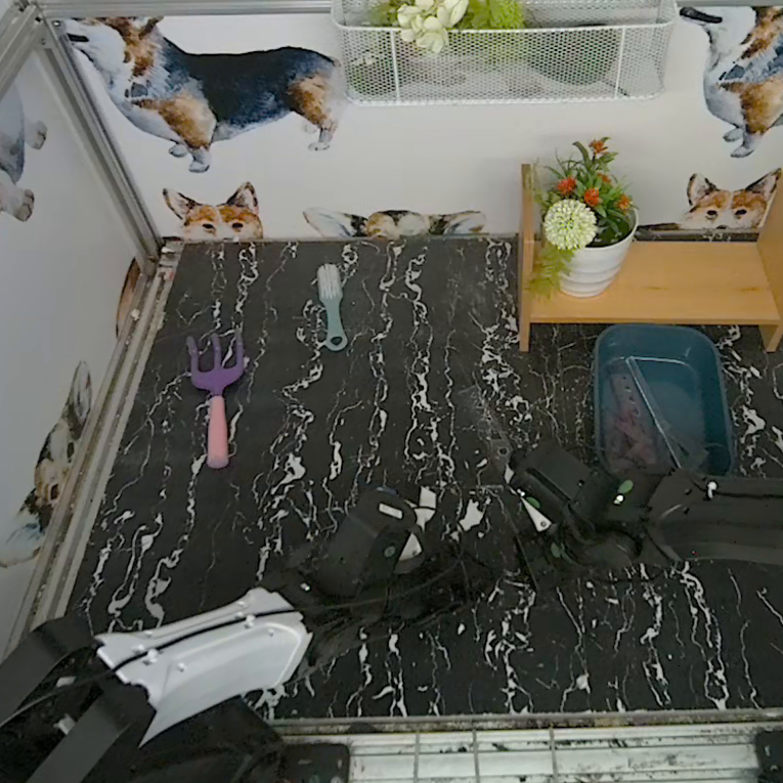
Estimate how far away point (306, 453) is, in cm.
100.1
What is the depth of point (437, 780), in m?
0.76
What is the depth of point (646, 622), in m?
0.86
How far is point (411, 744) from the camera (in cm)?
78.5
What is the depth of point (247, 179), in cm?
119.5
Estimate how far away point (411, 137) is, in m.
1.12
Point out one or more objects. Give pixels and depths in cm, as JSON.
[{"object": "teal plastic storage box", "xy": [662, 392], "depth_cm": 105.6}, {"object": "pink straight stencil ruler", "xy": [636, 440], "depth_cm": 99.8}, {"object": "smoky large triangle ruler", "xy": [644, 437], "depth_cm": 99.8}, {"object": "wooden desk shelf", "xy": [767, 279], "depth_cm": 109.1}, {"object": "teal cleaning brush", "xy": [329, 272], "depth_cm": 118.1}, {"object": "potted flower white pot", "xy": [586, 222], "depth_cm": 93.4}]
